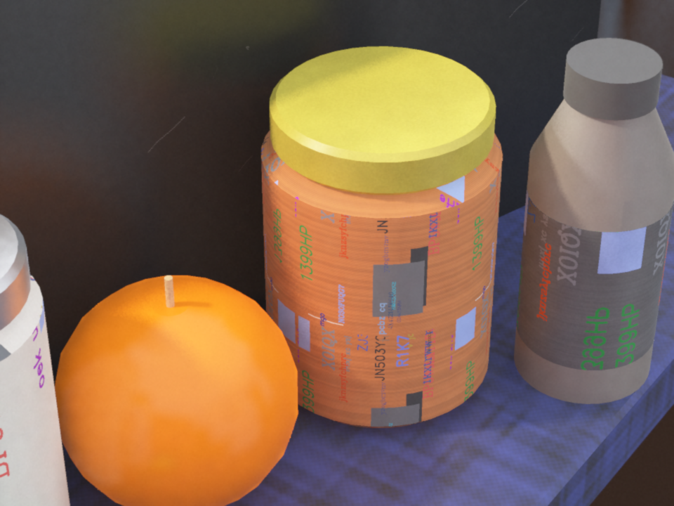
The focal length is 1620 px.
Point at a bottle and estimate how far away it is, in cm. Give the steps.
Position in the image: (596, 228)
Endpoints: (582, 402), (613, 38)
Size in the image = √((613 − 582)² + (402 − 38)²) = 365 px
Actual size ≈ 12.7 cm
Depth = focal length × actual size / size in the image = 1620 × 12.7 / 365 = 56.4 cm
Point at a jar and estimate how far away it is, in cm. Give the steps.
Position in the image: (382, 232)
Endpoints: (381, 46), (381, 427)
Size in the image = 427 − 46 = 381 px
Actual size ≈ 12.7 cm
Depth = focal length × actual size / size in the image = 1620 × 12.7 / 381 = 54.0 cm
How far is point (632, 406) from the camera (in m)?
0.56
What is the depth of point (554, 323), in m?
0.55
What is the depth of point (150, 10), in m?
0.50
